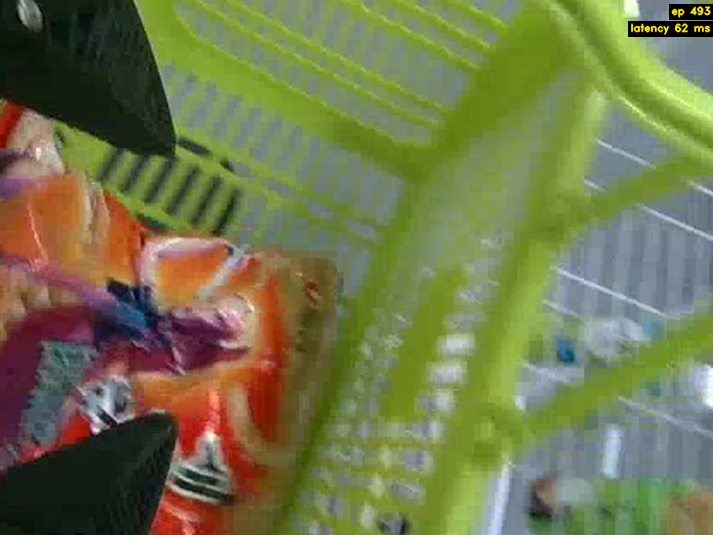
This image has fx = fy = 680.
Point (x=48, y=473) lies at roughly 14.3 centimetres from the camera.
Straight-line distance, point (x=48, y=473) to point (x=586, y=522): 57.1 centimetres.
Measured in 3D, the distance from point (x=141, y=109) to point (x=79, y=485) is 7.6 centimetres.
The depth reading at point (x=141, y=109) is 13.4 centimetres.
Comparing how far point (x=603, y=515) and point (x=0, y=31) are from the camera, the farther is point (x=603, y=515).
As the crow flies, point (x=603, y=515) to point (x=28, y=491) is 56.5 centimetres.
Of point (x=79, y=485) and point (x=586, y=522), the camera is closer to point (x=79, y=485).
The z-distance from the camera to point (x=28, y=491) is 13.5 centimetres.
